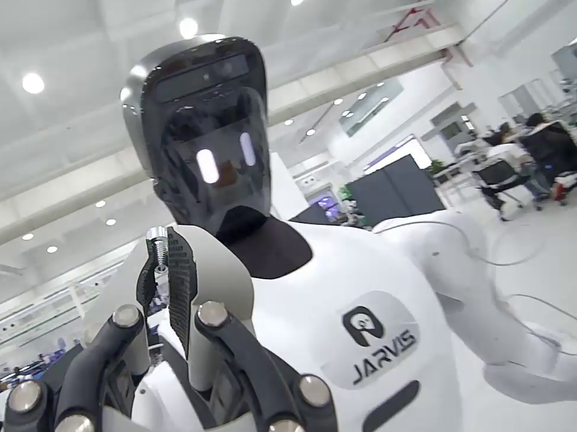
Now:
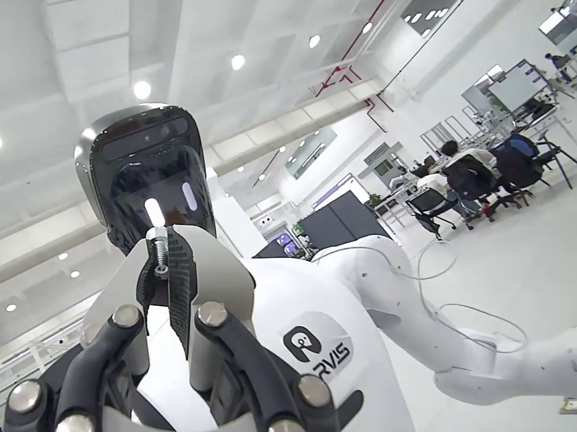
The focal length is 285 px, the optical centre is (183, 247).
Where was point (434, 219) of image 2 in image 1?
[500, 194]
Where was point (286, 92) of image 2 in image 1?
[349, 35]
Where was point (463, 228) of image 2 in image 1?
[530, 208]
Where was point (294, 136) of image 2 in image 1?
[354, 86]
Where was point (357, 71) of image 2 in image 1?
[436, 15]
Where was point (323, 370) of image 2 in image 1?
[384, 357]
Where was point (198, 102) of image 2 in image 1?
hidden
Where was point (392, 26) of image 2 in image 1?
out of view
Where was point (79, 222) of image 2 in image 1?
[117, 171]
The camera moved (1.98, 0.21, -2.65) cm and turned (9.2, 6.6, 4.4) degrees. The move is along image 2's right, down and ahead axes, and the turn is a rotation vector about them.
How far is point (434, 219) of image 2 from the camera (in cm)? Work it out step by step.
Match in image 1: (500, 194)
Lens distortion: too large to triangulate
Depth: about 364.4 cm
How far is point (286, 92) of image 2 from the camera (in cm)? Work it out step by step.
Match in image 1: (349, 35)
Lens distortion: too large to triangulate
Depth: about 617.4 cm
